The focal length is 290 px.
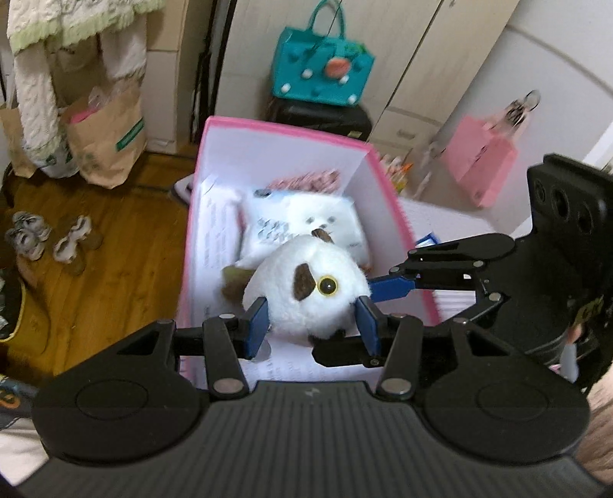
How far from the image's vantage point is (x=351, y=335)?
0.151 metres

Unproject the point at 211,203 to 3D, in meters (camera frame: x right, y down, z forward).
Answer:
(-0.125, -0.041, 0.350)

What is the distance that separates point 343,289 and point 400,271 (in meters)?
0.064

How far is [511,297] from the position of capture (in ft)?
0.433

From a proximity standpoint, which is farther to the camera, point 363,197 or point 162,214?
point 162,214

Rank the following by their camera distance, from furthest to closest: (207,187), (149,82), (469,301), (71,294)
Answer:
(149,82) → (71,294) → (469,301) → (207,187)

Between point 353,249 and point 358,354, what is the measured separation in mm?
176

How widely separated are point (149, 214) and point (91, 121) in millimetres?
492

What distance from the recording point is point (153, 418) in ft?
0.137

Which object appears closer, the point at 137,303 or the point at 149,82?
the point at 137,303

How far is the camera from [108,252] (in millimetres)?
908

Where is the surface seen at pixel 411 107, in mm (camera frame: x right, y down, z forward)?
(457, -577, 1142)

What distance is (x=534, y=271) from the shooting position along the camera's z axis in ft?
0.451

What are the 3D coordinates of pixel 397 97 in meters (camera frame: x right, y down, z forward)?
(0.376, -0.595, 1.093)

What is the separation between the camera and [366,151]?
13.83 inches

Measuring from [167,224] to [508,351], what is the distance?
1188 mm

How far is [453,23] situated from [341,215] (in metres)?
1.070

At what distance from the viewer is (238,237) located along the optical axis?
337mm

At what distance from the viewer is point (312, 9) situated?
2.405ft

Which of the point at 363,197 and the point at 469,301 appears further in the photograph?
the point at 469,301

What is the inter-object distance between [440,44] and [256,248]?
1.144m

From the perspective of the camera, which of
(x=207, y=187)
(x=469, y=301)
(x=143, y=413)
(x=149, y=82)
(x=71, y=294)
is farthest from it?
(x=149, y=82)

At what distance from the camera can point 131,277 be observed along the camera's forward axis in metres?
0.892
